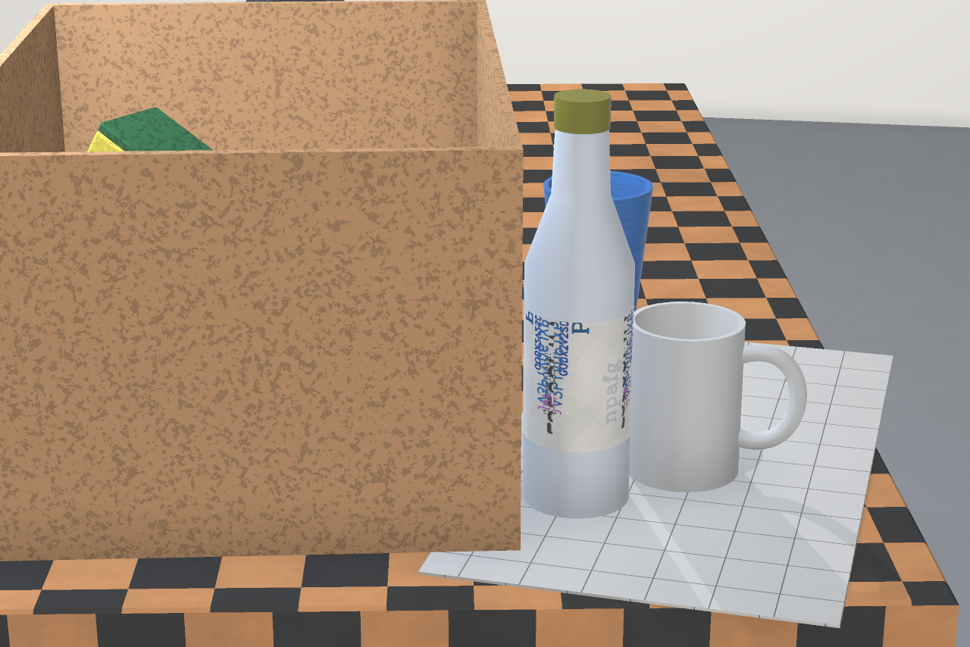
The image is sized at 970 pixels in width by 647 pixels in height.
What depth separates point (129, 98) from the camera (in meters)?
1.326

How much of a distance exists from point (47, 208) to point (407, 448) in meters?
0.220

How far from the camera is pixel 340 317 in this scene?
97.0 cm

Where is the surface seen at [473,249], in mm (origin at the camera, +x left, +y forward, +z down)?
(6, 961, -37)

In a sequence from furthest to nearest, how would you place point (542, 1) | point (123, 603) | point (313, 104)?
point (542, 1), point (313, 104), point (123, 603)

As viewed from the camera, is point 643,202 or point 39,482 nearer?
point 39,482

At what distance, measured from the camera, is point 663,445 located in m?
1.082

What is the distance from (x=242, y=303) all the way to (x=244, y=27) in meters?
0.399

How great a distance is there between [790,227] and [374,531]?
2.763 m

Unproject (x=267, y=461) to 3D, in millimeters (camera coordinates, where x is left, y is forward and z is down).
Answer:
(113, 996, 72)

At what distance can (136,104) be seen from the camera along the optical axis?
1327 millimetres

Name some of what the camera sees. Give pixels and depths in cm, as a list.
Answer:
- mug (698, 396): 106.8 cm

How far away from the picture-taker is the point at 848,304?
326.9cm

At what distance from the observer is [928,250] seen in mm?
3550

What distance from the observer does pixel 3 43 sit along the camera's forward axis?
4726 millimetres

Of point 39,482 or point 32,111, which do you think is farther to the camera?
point 32,111

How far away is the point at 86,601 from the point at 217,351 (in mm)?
143

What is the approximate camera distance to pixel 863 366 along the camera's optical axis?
1273mm
